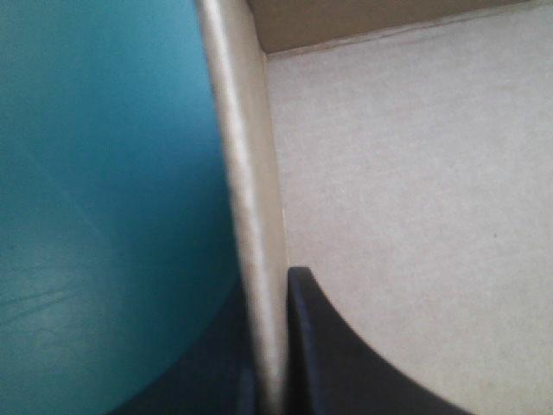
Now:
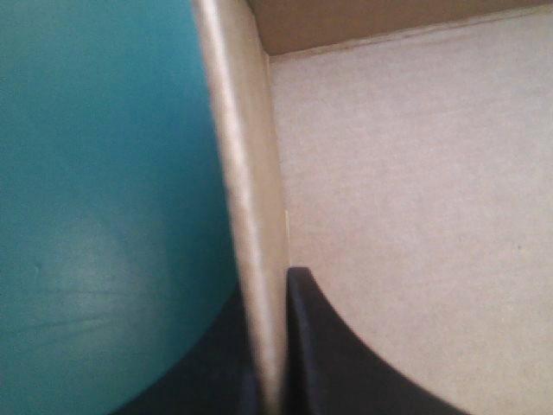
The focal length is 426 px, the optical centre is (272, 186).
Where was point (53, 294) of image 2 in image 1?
[24, 272]
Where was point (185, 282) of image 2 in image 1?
[143, 251]
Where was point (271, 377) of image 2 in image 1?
moved
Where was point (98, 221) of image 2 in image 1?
[63, 205]
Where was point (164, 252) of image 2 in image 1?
[123, 228]
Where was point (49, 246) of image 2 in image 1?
[19, 230]
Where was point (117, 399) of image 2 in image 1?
[88, 359]
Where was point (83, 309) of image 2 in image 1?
[53, 283]
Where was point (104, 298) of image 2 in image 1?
[72, 272]
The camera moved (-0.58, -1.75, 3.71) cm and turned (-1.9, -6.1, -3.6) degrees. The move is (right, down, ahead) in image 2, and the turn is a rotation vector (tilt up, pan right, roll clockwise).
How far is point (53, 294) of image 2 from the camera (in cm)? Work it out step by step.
Same point in image 1: (24, 272)
Lens distortion: small
Corrected for the turn = (24, 272) rotated by (1.9, 6.1, 3.6) degrees = (78, 240)
Disparity in y = 240 − 294 = -54 px
Pixels from centre = 240 − 186 = 54 px
Depth = (focal length × move down − pixels from centre × move ahead) / disparity = (426 × (-1.75) − 54 × 3.71) / (-54) = (-745.5 − 200.34) / (-54) = -945.84 / (-54) = 17.5 cm
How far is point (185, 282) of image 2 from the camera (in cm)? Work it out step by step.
Same point in image 1: (143, 251)
Lens distortion: small
Corrected for the turn = (143, 251) rotated by (1.9, 6.1, 3.6) degrees = (188, 229)
Disparity in y = 229 − 282 = -53 px
Pixels from centre = 229 − 186 = 43 px
Depth = (focal length × move down − pixels from centre × move ahead) / disparity = (426 × (-1.75) − 43 × 3.71) / (-53) = (-745.5 − 159.53) / (-53) = -905.03 / (-53) = 17.1 cm
